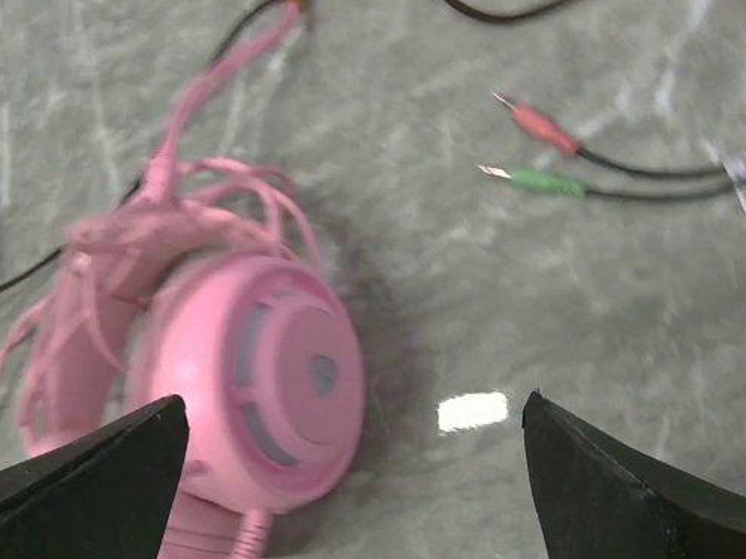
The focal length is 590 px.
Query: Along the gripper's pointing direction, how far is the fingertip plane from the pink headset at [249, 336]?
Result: 2 inches.
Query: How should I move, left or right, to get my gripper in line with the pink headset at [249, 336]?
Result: Left.
